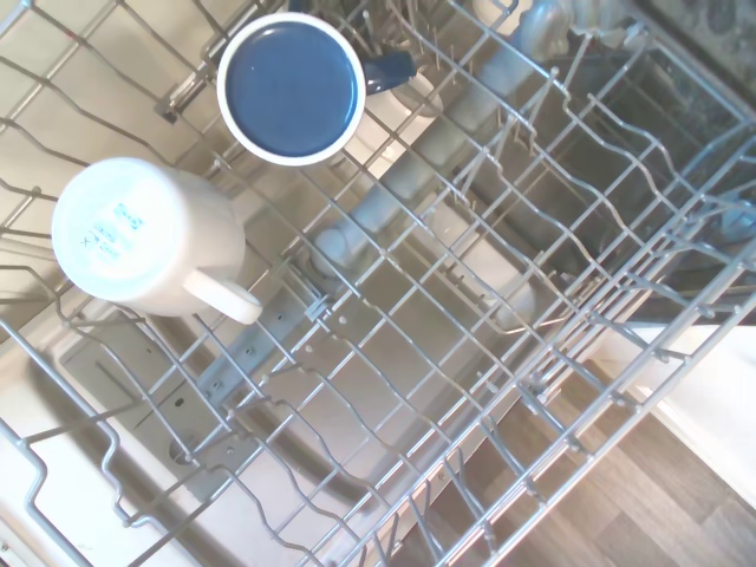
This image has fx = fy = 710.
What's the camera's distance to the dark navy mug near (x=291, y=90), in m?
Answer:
0.410 m
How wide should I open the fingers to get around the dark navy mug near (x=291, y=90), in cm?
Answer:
8.1 cm
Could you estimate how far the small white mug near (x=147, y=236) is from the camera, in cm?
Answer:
41.9 cm
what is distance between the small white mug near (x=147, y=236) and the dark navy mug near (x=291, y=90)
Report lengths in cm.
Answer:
12.0 cm
